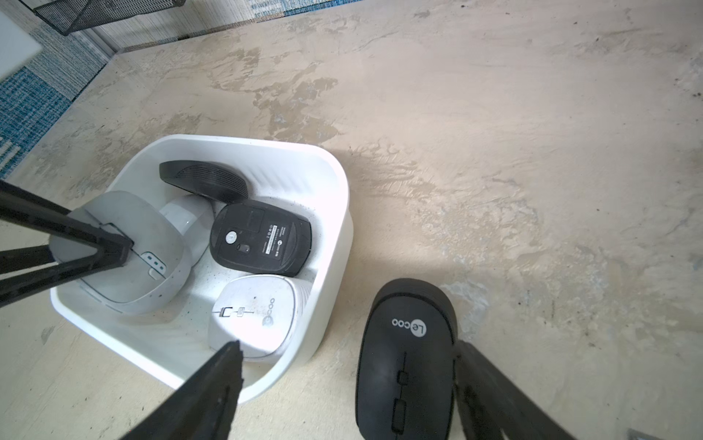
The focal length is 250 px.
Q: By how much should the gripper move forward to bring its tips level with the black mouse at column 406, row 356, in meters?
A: 0.035 meters
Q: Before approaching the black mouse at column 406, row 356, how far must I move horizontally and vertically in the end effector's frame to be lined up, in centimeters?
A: 3.4 centimeters right, then 4.7 centimeters down
